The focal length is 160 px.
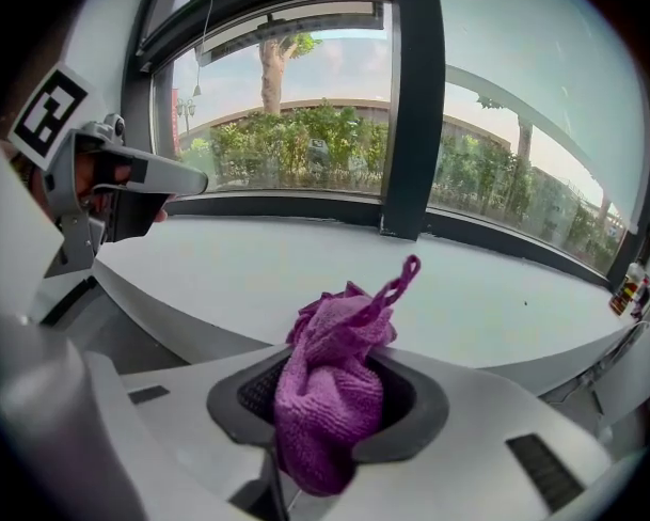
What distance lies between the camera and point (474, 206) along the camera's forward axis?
32.2cm

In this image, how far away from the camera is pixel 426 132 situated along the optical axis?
193 millimetres

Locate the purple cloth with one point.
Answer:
(334, 400)

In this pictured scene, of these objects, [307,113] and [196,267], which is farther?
[307,113]

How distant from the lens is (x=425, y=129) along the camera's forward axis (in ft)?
0.626

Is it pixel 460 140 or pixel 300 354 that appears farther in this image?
pixel 460 140

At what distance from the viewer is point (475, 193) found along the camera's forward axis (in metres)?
0.307

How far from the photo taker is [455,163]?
287 millimetres

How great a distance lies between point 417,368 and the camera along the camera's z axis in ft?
0.192

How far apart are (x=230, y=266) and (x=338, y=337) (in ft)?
0.679

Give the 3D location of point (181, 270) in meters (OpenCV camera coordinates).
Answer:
(-0.234, 0.016, 0.214)

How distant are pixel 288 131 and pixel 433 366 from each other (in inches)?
19.66

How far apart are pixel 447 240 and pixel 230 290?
16.46 inches

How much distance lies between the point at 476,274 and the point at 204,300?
40.4cm

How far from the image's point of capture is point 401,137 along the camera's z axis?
8.11 inches

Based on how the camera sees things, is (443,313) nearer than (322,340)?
No

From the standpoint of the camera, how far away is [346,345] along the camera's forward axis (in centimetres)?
7.8

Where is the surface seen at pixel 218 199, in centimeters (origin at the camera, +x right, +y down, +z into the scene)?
(-29.1, -16.7, 38.0)
